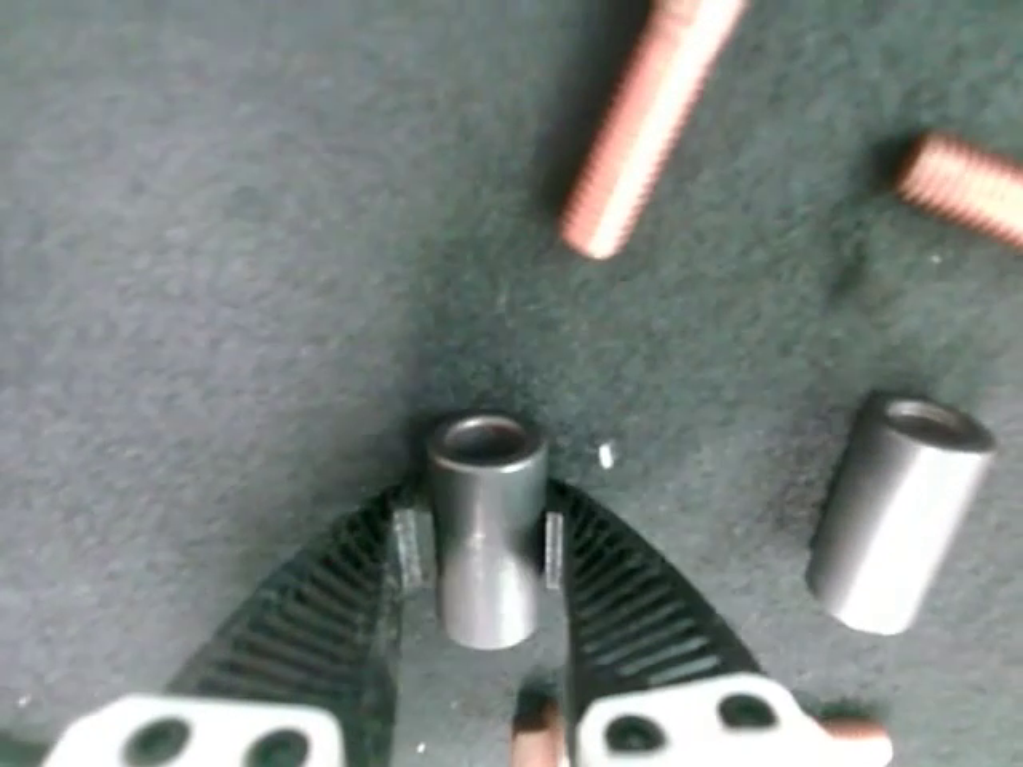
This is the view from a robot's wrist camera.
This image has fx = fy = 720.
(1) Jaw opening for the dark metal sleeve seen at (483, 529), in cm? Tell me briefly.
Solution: Around 1.7 centimeters, I'd say.
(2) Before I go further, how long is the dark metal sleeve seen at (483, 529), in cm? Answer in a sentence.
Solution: It comes to about 3.9 centimeters.
